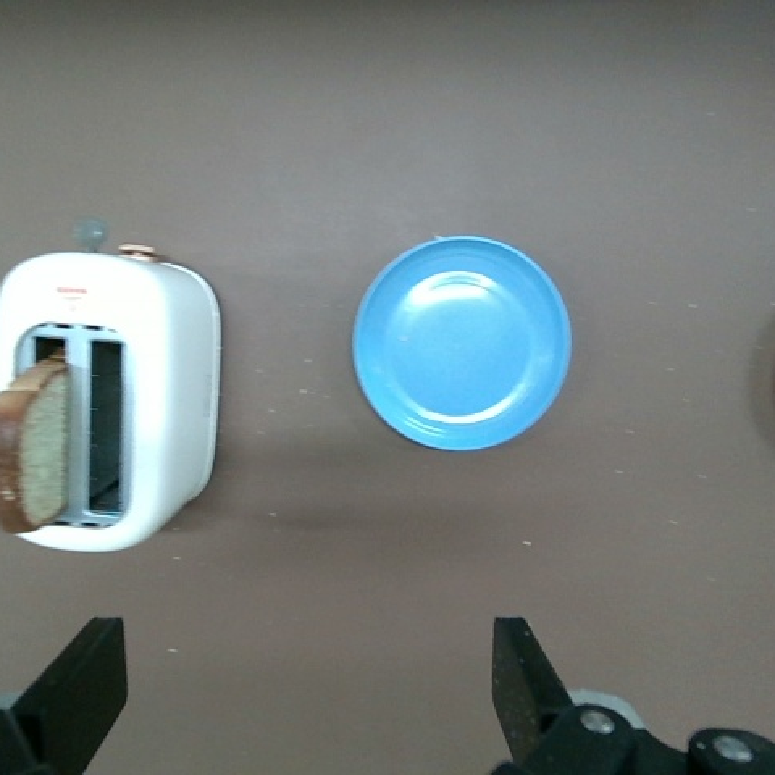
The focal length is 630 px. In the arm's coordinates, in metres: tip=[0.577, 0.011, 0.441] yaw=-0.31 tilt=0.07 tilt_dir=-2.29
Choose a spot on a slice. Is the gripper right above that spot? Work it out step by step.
Slice: at (28, 435)
Where the gripper would land: (353, 387)
Gap right in the picture ≈ -0.201 m
Gap up in the picture ≈ 0.005 m (measured in the arm's xy plane; from this camera angle, the point appears below the landing spot)
Picture right, in the arm's axes = (cos(yaw), sin(yaw)) = (cos(-0.31), sin(-0.31)) = (0.952, -0.305)
Picture up, in the arm's axes = (-sin(yaw), cos(yaw)) = (0.305, 0.952)
Move = gap right × picture right + gap up × picture up = -0.201 × (0.952, -0.305) + 0.005 × (0.305, 0.952) = (-0.190, 0.066) m
New position = tip + move = (0.577, 0.011) + (-0.190, 0.066) = (0.387, 0.077) m
Length of the move = √((-0.190)² + 0.066²) = 0.201 m
Lined up (within 0.02 m)? 0.201 ≥ 0.02, so no
